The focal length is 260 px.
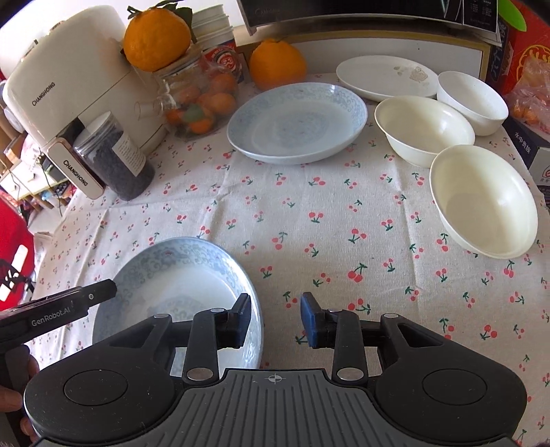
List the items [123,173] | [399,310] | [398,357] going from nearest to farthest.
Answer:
[398,357] < [399,310] < [123,173]

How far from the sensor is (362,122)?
0.845 feet

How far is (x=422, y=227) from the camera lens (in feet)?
0.67

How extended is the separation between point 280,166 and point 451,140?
20.4 cm

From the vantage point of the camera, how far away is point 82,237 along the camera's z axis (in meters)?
0.32

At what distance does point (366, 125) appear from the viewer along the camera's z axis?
0.950ft

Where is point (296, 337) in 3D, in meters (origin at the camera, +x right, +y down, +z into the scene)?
(0.015, 0.075, 0.183)

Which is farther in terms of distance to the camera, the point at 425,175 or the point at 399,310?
the point at 425,175

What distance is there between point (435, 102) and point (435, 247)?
18.2 centimetres

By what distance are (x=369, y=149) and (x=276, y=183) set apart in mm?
114

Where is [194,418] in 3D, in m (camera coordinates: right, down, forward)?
(-0.017, 0.037, 0.041)

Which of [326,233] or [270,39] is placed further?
[270,39]

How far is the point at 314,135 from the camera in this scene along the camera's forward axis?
0.29m

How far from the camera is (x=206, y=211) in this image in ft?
0.88

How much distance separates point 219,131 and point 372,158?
8.65 inches

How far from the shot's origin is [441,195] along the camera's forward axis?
0.19m

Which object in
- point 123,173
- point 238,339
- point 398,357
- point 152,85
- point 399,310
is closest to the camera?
point 398,357

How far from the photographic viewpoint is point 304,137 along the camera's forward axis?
0.29m

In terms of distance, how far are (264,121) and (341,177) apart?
0.501 feet

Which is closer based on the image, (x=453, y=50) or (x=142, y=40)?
(x=142, y=40)

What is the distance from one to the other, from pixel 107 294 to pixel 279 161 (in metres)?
0.20

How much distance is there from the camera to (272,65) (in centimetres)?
32.6

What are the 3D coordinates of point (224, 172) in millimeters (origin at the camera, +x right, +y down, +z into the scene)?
(-62, -77, 295)
